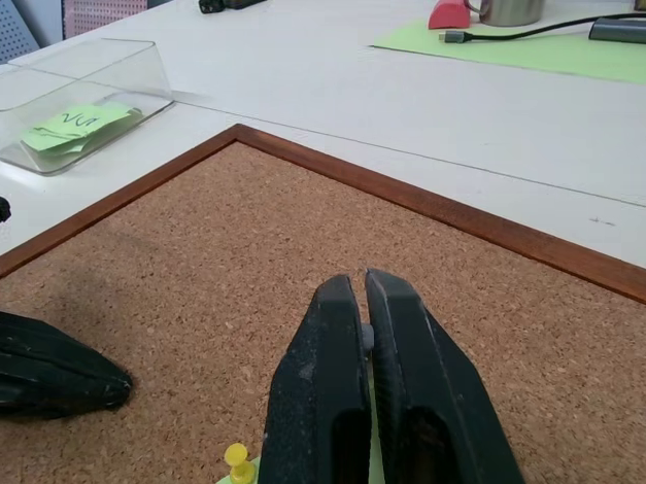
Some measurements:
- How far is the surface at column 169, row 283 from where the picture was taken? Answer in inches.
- ~7.8in
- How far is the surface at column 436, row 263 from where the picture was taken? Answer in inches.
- ~7.4in
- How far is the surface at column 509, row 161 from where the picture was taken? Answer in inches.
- ~10.2in
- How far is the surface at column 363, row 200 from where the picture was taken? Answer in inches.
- ~9.1in
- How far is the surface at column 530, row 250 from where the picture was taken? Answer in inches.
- ~7.3in
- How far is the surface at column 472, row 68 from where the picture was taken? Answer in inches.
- ~14.9in
